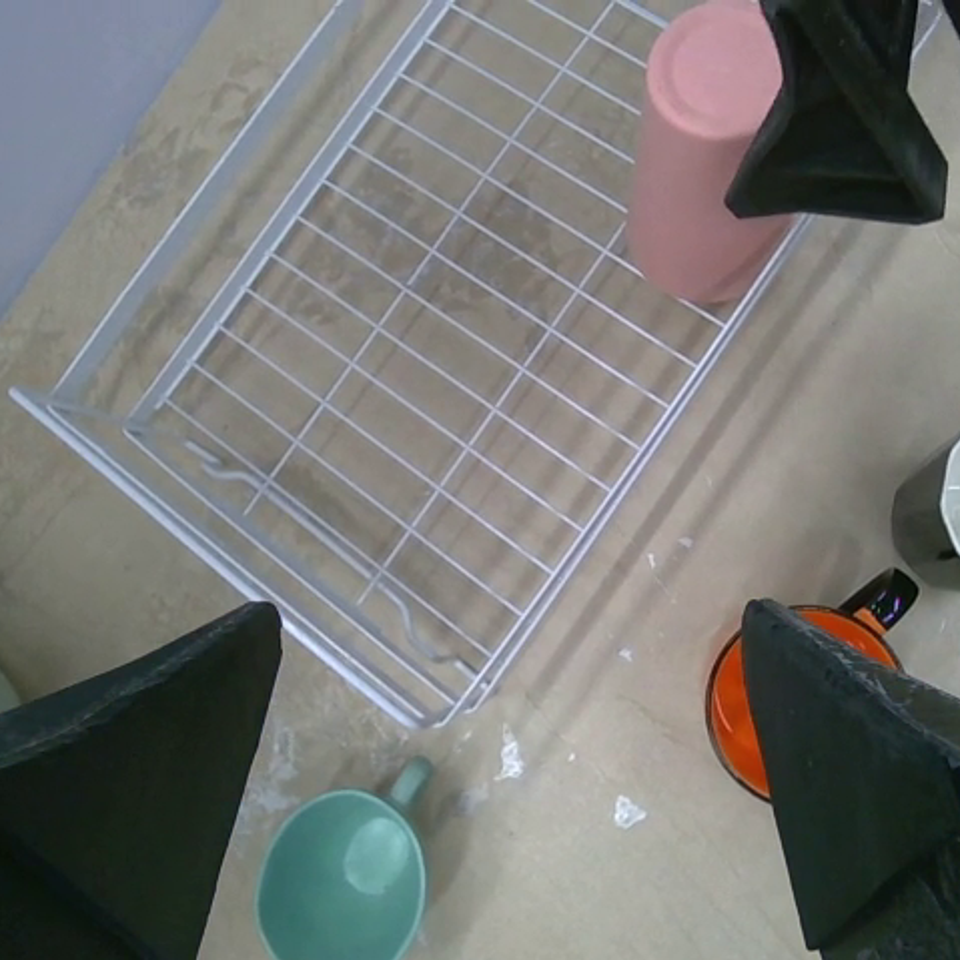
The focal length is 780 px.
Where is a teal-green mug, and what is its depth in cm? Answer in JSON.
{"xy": [343, 876], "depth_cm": 43.3}
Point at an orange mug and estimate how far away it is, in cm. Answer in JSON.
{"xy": [864, 620], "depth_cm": 35.3}
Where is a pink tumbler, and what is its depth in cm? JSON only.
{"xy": [712, 61], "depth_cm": 29.7}
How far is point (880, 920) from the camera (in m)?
0.088
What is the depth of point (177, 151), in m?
0.529
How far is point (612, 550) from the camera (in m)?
0.448
